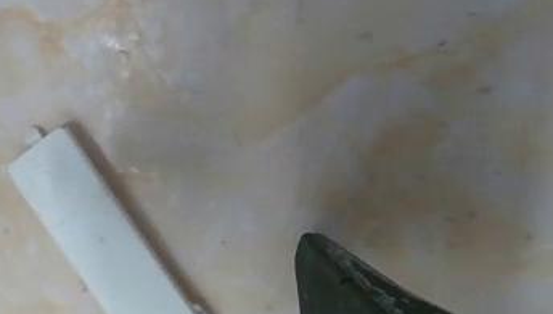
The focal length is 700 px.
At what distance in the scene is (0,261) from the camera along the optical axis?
0.188 m

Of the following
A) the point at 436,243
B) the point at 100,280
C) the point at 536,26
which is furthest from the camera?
the point at 100,280

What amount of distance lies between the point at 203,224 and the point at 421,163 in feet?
0.169

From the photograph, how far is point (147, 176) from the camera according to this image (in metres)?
0.162

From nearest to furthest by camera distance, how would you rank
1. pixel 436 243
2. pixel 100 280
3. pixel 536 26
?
pixel 536 26 → pixel 436 243 → pixel 100 280

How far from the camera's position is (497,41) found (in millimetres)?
130

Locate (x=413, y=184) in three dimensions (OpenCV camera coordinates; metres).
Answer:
(0.026, 0.005, 0.144)

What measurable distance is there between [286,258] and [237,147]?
28mm

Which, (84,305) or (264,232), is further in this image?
(84,305)

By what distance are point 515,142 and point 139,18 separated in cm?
7.8

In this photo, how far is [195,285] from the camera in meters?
0.170

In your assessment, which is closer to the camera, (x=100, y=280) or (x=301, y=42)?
(x=301, y=42)

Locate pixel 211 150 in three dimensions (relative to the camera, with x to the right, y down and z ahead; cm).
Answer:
(-1.5, -0.1, 15.5)

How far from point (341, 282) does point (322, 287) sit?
12 mm

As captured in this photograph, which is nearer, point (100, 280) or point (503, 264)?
point (503, 264)

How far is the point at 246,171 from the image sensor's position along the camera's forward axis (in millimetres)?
154

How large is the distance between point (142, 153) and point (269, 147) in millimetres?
31

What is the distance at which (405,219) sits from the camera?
147 millimetres

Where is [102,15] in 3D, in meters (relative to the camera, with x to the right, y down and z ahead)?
(-0.039, -0.031, 0.150)

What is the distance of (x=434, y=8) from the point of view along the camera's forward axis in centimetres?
13.0

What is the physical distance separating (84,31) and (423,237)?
8.5cm

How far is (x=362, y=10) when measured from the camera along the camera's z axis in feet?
0.439

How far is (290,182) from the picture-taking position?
0.498 feet
